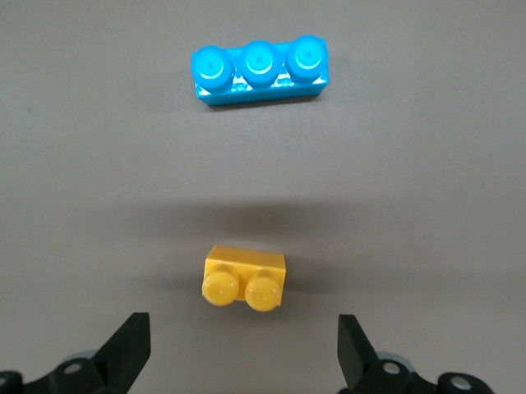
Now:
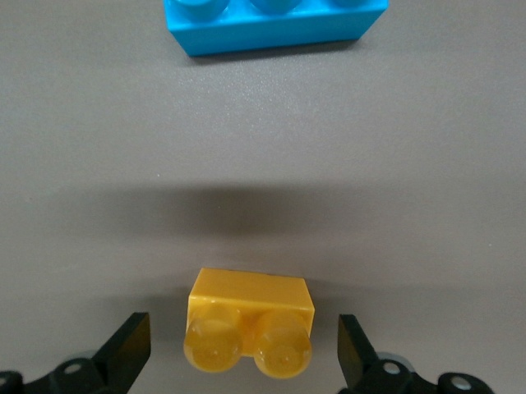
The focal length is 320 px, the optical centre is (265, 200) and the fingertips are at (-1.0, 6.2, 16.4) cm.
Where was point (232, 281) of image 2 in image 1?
[233, 253]
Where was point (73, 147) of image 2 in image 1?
[131, 163]
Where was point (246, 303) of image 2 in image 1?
[242, 265]
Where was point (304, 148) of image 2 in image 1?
[283, 165]
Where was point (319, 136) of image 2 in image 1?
[293, 158]
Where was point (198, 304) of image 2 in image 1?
[211, 264]
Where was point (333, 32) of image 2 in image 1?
[300, 92]
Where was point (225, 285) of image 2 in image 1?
[229, 255]
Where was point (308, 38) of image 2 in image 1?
[285, 95]
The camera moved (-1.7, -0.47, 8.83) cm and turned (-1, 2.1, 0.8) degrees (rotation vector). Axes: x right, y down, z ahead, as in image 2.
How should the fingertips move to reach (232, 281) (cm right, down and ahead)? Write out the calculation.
Match in image 1: (233, 253)
Lens distortion: small
With the camera's turn undone = (233, 253) rotated by (1, -2.1, -0.8) degrees = (222, 248)
Parallax in y = 248 - 281 = -33 px
Pixels from centre = 248 - 200 = 48 px
Depth = (focal length * move down - pixels from centre * move ahead) / parallax = (320 * (-0.47) - 48 * 8.83) / (-33) = (-150.4 - 423.84) / (-33) = -574.24 / (-33) = 17.4 cm
Right of the camera = (x - centre x) * depth / focal length = (232 - 265) * 17.4 / 320 = -1.8 cm
Down from the camera = (y - centre y) * depth / focal length = (281 - 200) * 17.4 / 320 = 4.4 cm
Offset = (right, down, depth) - fingertips = (-1.8, 4.4, 17.4) - (-1.0, 6.2, 16.4) = (-0.8, -1.8, 1.0) cm
Between the fingers? maybe
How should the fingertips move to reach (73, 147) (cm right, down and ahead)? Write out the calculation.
Match in image 1: (131, 163)
Lens distortion: small
With the camera's turn undone = (131, 163) rotated by (1, -2.1, -0.8) degrees = (116, 159)
Parallax in x = 116 - 73 = 43 px
Pixels from centre = 116 - 265 = -149 px
Depth = (focal length * move right - pixels from centre * move ahead) / parallax = (320 * (-1.7) - (-149) * 8.83) / 43 = (-544 - (-1315.67)) / 43 = 771.67 / 43 = 17.9 cm
Right of the camera = (x - centre x) * depth / focal length = (73 - 265) * 17.9 / 320 = -10.7 cm
Down from the camera = (y - centre y) * depth / focal length = (147 - 200) * 17.9 / 320 = -3.0 cm
Offset = (right, down, depth) - fingertips = (-10.7, -3.0, 17.9) - (-1.0, 6.2, 16.4) = (-9.7, -9.2, 1.5) cm
Between the fingers? no
